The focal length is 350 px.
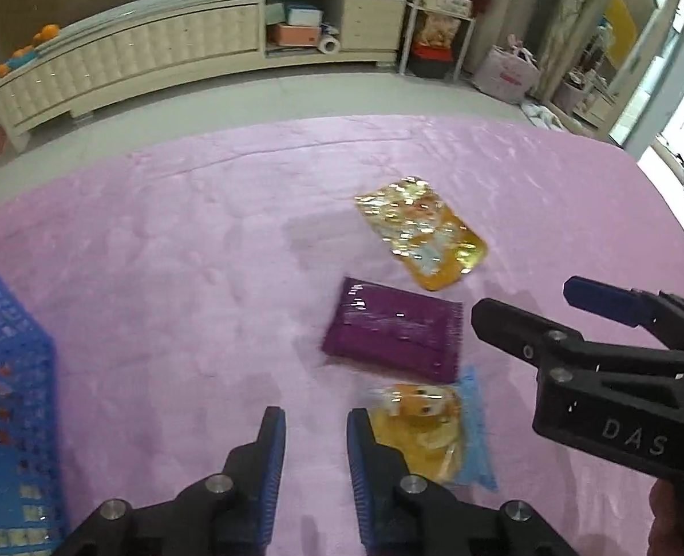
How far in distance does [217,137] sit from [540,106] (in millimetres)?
1772

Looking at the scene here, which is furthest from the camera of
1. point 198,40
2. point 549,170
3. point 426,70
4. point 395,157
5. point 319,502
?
point 426,70

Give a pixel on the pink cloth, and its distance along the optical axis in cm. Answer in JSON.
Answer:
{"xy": [171, 262], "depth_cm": 21.5}

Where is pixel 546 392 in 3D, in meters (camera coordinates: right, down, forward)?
(0.054, 0.028, 0.077)

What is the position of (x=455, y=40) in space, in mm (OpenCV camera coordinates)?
(542, -1118, 1299)

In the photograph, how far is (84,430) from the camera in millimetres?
146

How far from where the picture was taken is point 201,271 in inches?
8.41

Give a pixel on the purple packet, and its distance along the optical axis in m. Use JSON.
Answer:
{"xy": [394, 336], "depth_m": 0.191}

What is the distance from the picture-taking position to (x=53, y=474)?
12.0 cm

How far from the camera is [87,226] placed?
0.227 meters

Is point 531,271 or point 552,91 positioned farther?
point 552,91

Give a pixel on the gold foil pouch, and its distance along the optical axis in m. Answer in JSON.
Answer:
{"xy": [423, 236], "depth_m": 0.245}

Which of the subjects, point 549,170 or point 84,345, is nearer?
point 84,345

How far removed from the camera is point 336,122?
1.064 feet

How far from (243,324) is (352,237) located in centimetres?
9.5

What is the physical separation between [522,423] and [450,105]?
1426mm

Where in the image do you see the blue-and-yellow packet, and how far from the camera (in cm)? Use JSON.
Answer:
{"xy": [446, 434], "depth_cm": 16.3}

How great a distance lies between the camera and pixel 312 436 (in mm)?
166

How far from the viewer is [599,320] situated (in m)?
0.234

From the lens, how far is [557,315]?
230 millimetres

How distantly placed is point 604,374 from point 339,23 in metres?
1.555
